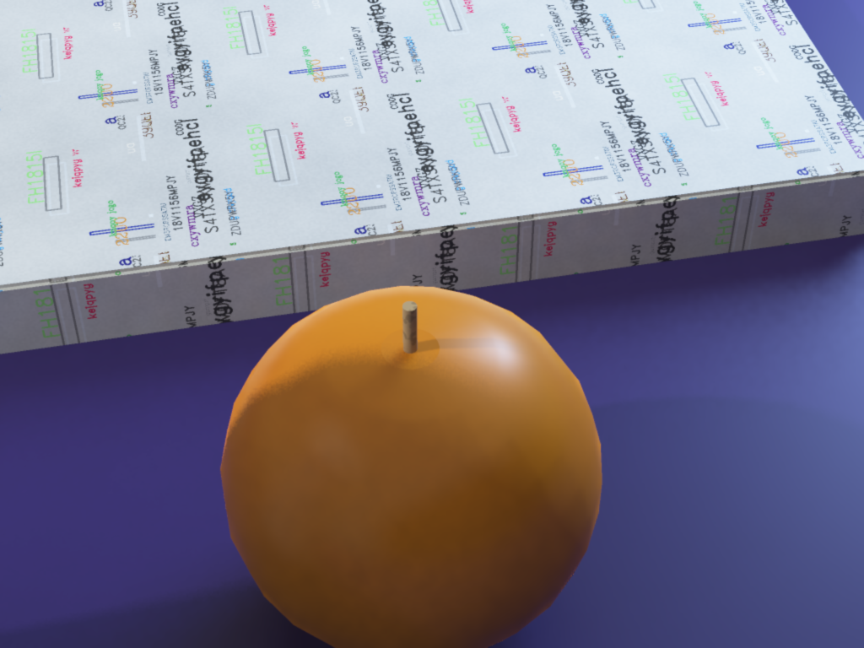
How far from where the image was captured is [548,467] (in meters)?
0.281

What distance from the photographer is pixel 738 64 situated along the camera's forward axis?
424mm

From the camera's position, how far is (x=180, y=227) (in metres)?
0.377

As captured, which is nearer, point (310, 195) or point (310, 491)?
point (310, 491)

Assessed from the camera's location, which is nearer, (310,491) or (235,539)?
(310,491)

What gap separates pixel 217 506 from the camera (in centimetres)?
34.3

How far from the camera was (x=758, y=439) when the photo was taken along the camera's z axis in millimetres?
357

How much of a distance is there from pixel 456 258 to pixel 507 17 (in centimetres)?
8.9

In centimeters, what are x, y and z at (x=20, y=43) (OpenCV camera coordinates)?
(-10.9, -7.4, 43.1)

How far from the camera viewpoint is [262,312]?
1.258 ft

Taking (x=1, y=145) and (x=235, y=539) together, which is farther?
(x=1, y=145)

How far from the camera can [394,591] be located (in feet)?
0.906

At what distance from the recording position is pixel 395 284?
1.266ft

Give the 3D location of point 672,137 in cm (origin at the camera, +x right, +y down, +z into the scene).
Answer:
(5.9, -4.6, 40.2)

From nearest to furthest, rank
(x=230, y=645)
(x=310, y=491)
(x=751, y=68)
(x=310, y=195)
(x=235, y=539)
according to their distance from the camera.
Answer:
(x=310, y=491) → (x=235, y=539) → (x=230, y=645) → (x=310, y=195) → (x=751, y=68)

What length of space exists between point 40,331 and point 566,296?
0.123 metres

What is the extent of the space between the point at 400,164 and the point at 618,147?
0.176ft

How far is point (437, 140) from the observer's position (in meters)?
0.401

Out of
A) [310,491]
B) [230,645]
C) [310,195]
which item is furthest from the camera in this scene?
[310,195]

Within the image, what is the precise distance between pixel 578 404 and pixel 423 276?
0.099m

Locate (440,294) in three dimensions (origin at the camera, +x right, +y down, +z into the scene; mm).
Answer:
(2, -5, 300)

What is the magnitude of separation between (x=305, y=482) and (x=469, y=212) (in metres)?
0.121

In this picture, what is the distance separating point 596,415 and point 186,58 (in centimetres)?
14.9
